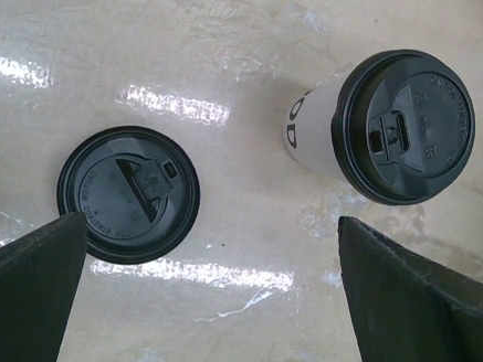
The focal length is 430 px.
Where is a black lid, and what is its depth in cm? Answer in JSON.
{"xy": [130, 178], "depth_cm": 29.5}
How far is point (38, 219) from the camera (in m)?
0.291
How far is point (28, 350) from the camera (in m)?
0.105
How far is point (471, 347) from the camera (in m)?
0.068
